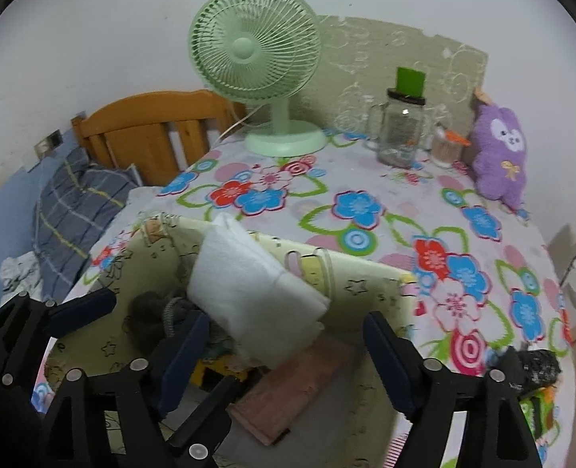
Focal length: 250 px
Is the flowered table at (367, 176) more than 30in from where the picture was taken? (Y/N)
N
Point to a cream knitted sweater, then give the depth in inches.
This photo doesn't show any cream knitted sweater.
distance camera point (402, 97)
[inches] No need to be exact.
13in
